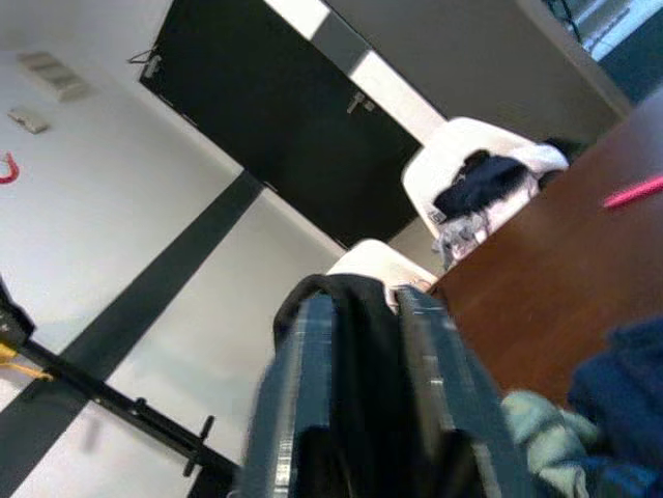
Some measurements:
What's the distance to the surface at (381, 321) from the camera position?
9.8 centimetres
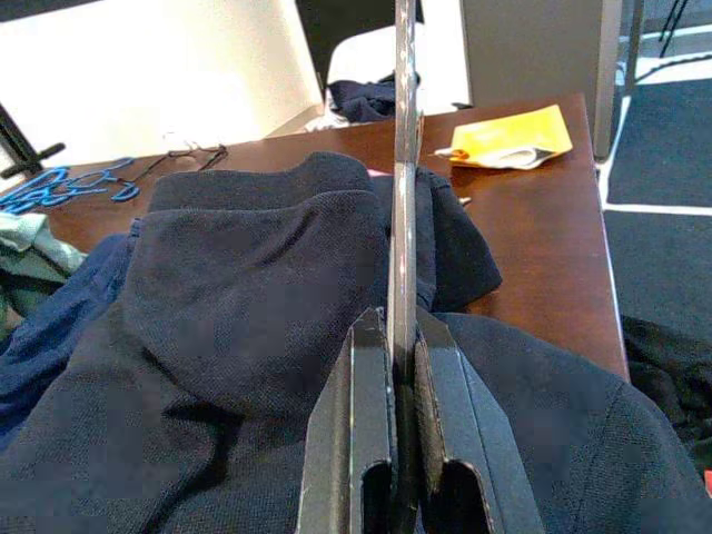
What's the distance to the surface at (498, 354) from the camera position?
21.1 centimetres
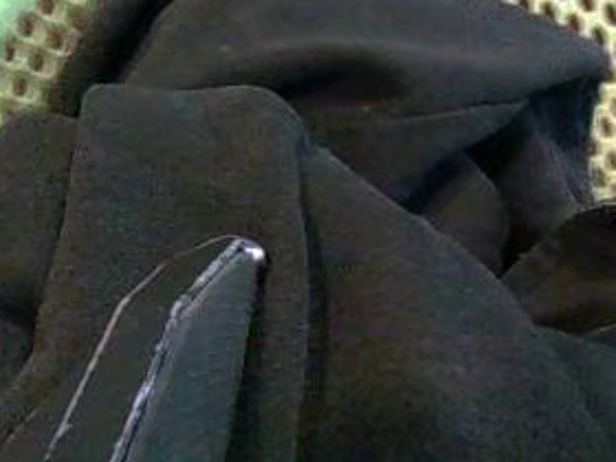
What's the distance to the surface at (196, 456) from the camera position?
8.9 centimetres
